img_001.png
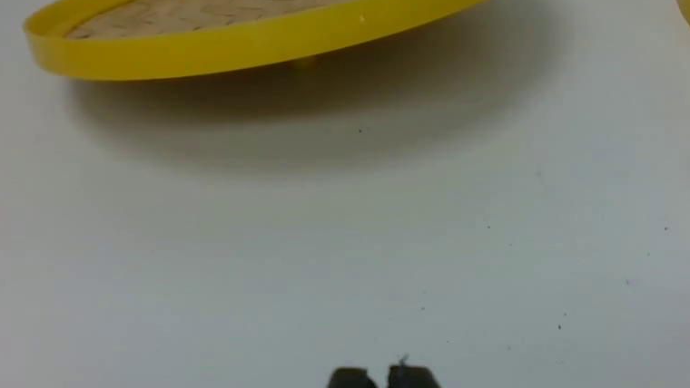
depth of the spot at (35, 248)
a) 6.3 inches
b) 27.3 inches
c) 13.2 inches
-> c)
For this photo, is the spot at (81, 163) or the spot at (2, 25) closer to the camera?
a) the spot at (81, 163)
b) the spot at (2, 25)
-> a)
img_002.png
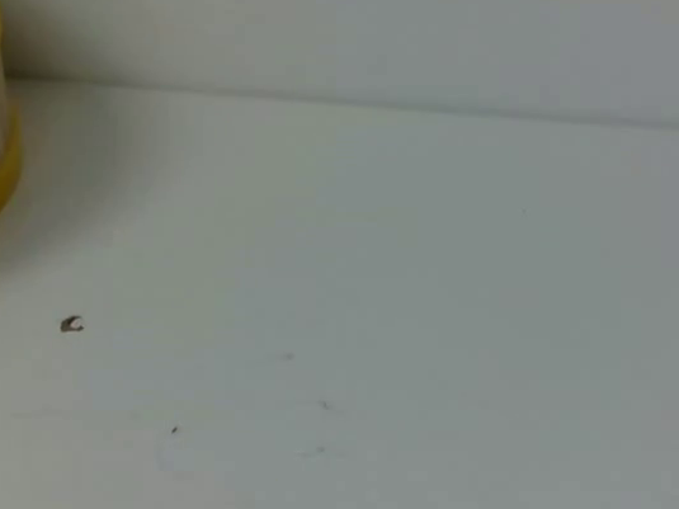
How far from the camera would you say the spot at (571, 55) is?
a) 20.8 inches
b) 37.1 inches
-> a)
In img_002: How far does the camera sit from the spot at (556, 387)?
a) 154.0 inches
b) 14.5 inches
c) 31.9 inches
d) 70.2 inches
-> b)
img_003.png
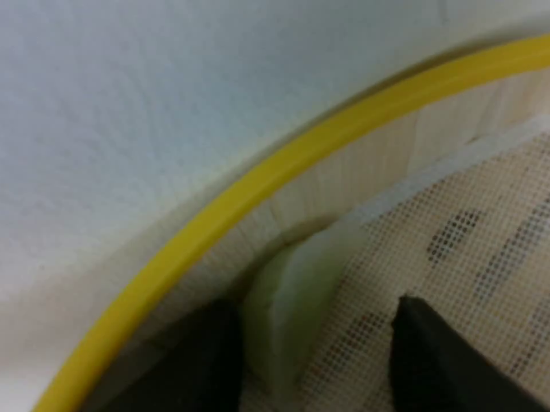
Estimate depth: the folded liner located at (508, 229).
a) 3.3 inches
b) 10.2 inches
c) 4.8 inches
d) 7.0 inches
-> c)
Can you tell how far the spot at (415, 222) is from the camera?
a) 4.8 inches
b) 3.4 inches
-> a)
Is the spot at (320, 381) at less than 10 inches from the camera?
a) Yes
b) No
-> a)
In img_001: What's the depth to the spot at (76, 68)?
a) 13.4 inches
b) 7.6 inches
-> a)
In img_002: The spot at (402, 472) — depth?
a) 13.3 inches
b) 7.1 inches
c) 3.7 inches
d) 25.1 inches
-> a)
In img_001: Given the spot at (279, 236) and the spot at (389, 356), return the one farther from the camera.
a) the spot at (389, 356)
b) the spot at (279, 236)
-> b)
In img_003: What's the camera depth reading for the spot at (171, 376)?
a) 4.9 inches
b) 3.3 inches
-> b)
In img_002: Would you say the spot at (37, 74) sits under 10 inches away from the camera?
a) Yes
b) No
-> b)
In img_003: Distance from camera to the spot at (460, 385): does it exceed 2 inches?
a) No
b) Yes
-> b)
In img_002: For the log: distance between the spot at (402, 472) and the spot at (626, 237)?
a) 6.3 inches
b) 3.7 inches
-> a)
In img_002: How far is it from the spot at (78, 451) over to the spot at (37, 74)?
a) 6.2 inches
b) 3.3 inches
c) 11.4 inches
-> c)
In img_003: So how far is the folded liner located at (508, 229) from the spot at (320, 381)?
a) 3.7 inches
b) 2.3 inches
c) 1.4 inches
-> b)
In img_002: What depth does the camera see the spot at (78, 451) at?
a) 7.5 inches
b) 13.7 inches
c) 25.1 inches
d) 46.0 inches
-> b)
